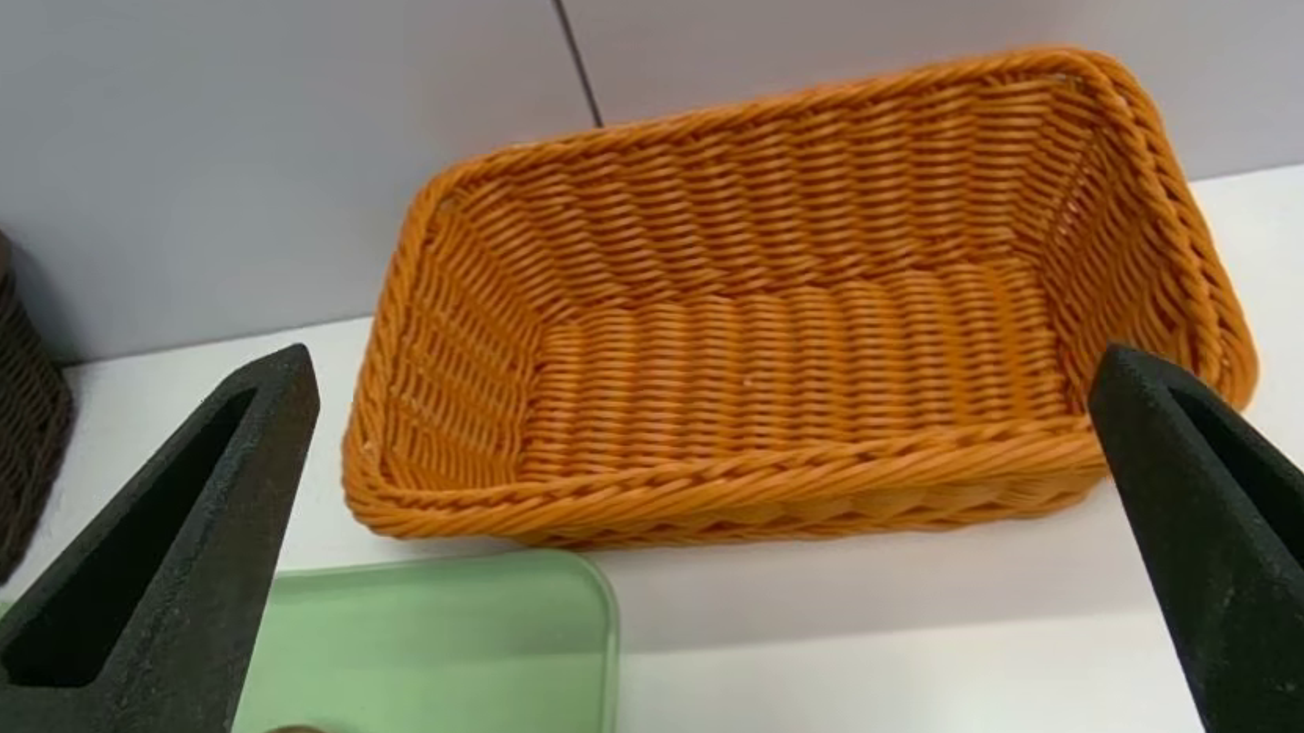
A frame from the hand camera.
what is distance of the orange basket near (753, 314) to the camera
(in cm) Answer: 46.7 centimeters
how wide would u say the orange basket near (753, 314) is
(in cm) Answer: 18.2 centimeters
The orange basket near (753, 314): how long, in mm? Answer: 299 millimeters
